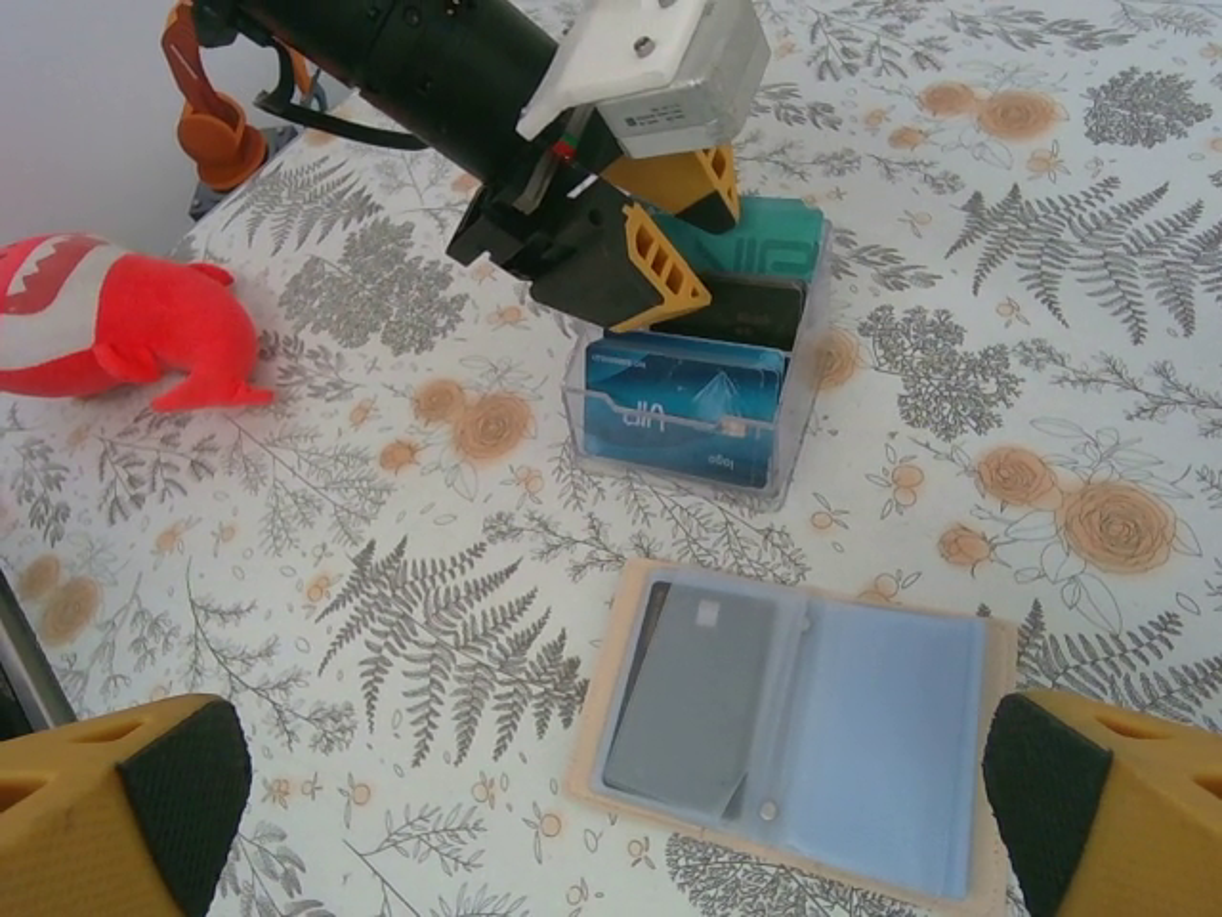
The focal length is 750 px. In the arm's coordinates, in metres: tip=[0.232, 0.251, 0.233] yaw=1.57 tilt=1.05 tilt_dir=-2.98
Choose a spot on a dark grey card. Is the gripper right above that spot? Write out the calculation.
Dark grey card: at (692, 694)
Spot straight below the gripper: (781, 862)
Error right in the image ≈ -0.027 m
Error up in the image ≈ 0.060 m
Image right, in the arm's axes = (cos(yaw), sin(yaw)) = (cos(1.57), sin(1.57)) = (0.001, 1.000)
Image up, in the arm's axes = (-sin(yaw), cos(yaw)) = (-1.000, 0.001)
Move = error right × image right + error up × image up = -0.027 × (0.001, 1.000) + 0.060 × (-1.000, 0.001) = (-0.060, -0.027) m
Target = tip + move = (0.232, 0.251) + (-0.060, -0.027) = (0.172, 0.224) m
Length of the move = √((-0.060)² + (-0.027)²) = 0.066 m
Lined up (within 0.02 m)? 0.066 ≥ 0.02, so no
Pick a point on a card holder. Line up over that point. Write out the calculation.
Card holder: at (898, 717)
Spot straight below the gripper: (781, 862)
Error right in the image ≈ 0.049 m
Error up in the image ≈ 0.046 m
Image right, in the arm's axes = (cos(yaw), sin(yaw)) = (cos(1.57), sin(1.57)) = (0.001, 1.000)
Image up, in the arm's axes = (-sin(yaw), cos(yaw)) = (-1.000, 0.001)
Move = error right × image right + error up × image up = 0.049 × (0.001, 1.000) + 0.046 × (-1.000, 0.001) = (-0.046, 0.049) m
Target = tip + move = (0.232, 0.251) + (-0.046, 0.049) = (0.186, 0.300) m
Length of the move = √((-0.046)² + 0.049²) = 0.067 m
Already lined up (within 0.02 m)? 0.067 ≥ 0.02, so no
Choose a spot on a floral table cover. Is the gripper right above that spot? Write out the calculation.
Floral table cover: at (1070, 344)
Spot straight below the gripper: (781, 862)
Error right in the image ≈ 0.156 m
Error up in the image ≈ 0.204 m
Image right, in the arm's axes = (cos(yaw), sin(yaw)) = (cos(1.57), sin(1.57)) = (0.001, 1.000)
Image up, in the arm's axes = (-sin(yaw), cos(yaw)) = (-1.000, 0.001)
Move = error right × image right + error up × image up = 0.156 × (0.001, 1.000) + 0.204 × (-1.000, 0.001) = (-0.204, 0.156) m
Target = tip + move = (0.232, 0.251) + (-0.204, 0.156) = (0.028, 0.407) m
Length of the move = √((-0.204)² + 0.156²) = 0.257 m
Lined up (within 0.02 m)? 0.257 ≥ 0.02, so no
